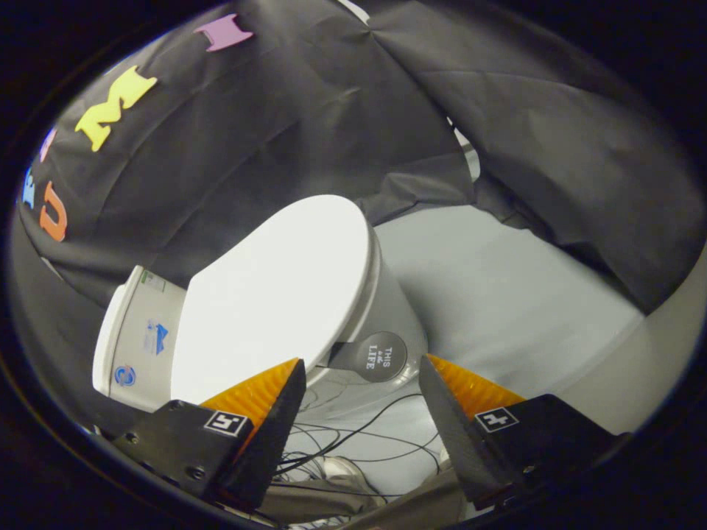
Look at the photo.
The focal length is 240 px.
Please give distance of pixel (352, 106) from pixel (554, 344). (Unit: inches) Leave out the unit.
35.9

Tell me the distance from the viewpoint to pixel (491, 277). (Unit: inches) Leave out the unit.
19.7

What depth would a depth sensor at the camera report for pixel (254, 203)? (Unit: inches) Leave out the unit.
33.6

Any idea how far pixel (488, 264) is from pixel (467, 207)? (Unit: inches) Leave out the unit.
10.1

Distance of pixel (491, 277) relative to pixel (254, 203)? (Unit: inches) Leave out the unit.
34.0

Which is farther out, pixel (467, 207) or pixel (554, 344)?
pixel (467, 207)

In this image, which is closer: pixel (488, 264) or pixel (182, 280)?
pixel (488, 264)

